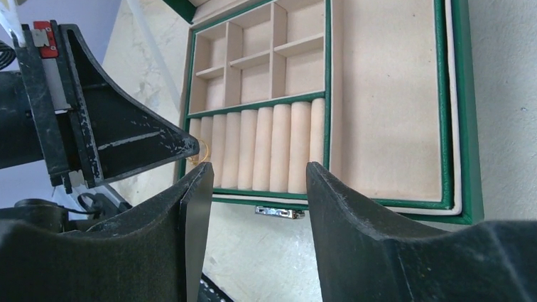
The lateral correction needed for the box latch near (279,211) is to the right.
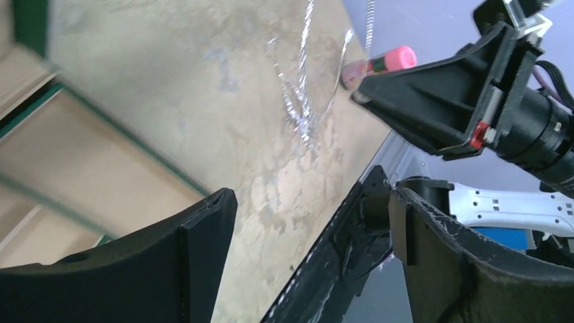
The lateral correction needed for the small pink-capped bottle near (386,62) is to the right.
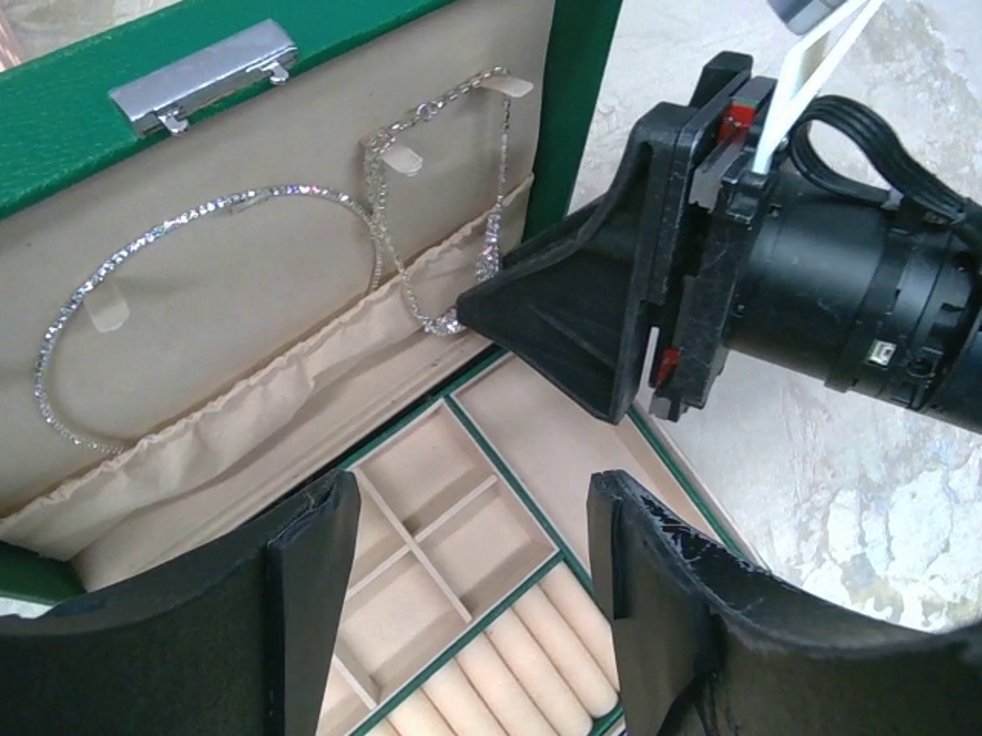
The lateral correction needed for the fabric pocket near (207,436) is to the left.
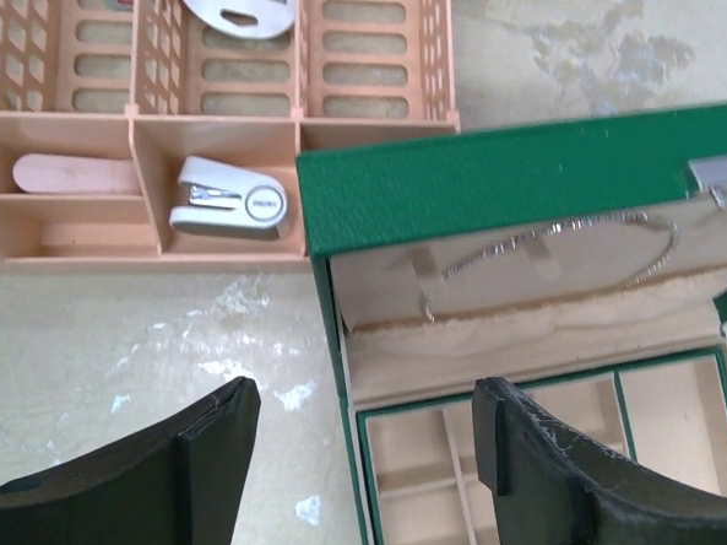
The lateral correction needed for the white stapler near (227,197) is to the left.
